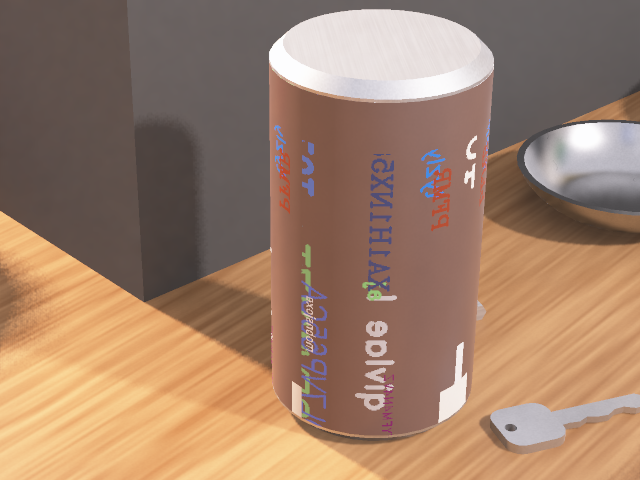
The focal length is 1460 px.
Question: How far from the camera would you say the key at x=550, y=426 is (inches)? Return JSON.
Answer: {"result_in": 18.2}

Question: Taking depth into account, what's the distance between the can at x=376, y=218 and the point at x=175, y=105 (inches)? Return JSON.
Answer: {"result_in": 4.7}

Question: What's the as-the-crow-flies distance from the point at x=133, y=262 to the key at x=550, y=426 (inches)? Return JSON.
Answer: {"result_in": 6.5}

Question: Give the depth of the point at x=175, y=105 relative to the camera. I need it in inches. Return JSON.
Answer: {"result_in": 20.1}

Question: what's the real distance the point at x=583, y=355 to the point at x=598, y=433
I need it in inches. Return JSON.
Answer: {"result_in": 1.8}

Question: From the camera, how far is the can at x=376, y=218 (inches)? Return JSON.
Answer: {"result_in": 16.4}

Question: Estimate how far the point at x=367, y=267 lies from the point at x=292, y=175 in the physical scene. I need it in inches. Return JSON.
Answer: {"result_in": 1.4}

